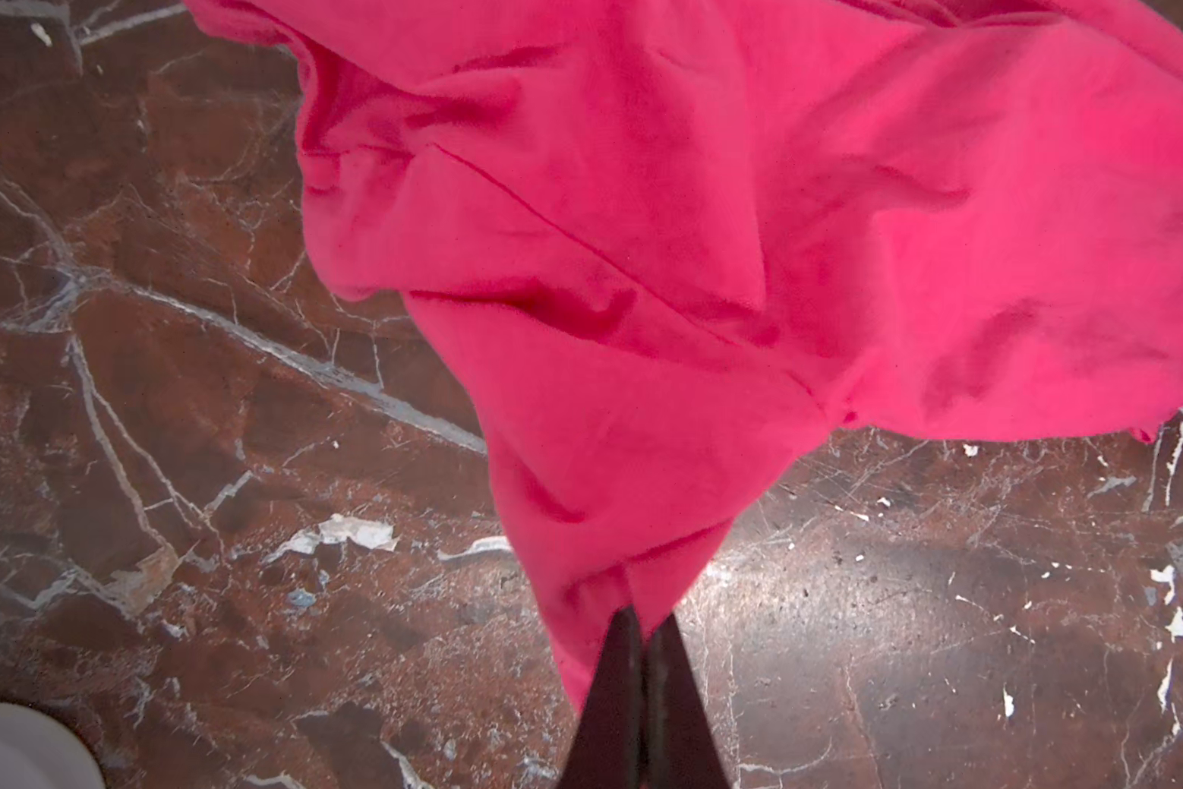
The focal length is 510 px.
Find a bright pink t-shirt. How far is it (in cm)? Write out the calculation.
Location: (705, 213)
Opposite edges: (443, 358), (1171, 25)
Span in the image = √((1171 - 443)² + (358 - 25)²) = 801 px
Real span ≈ 29.3 cm
Depth = focal length × real span / span in the image = 510 × 29.3 / 801 = 18.7 cm
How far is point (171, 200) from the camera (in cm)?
20.1
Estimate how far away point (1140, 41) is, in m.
0.194
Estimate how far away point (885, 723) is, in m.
0.231
